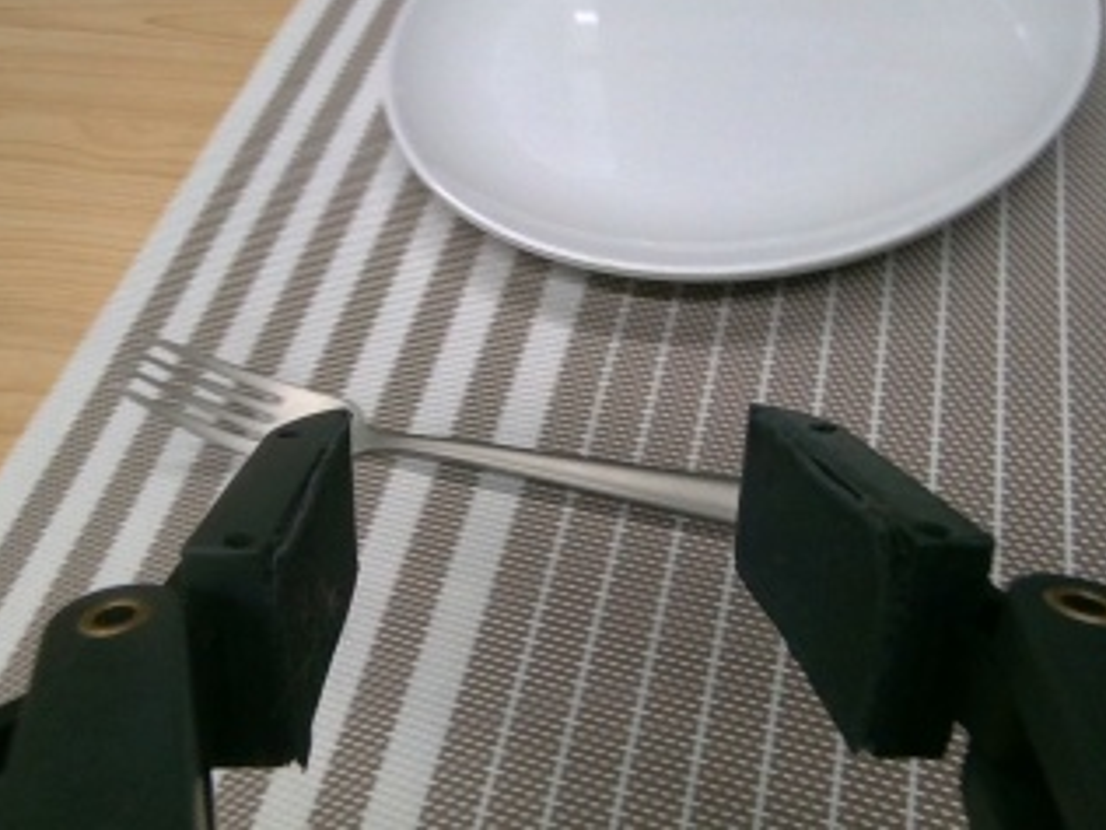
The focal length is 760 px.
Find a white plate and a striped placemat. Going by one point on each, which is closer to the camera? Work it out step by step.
White plate: pixel (680, 134), depth ≈ 23.0 cm
Striped placemat: pixel (565, 688), depth ≈ 16.2 cm
Depths: 16.2 < 23.0
Closer: striped placemat
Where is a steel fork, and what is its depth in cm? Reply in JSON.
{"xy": [257, 400], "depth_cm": 21.1}
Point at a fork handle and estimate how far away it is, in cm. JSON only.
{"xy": [701, 495], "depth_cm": 17.7}
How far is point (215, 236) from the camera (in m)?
0.250
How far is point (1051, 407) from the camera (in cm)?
17.3
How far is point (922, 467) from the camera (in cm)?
17.1
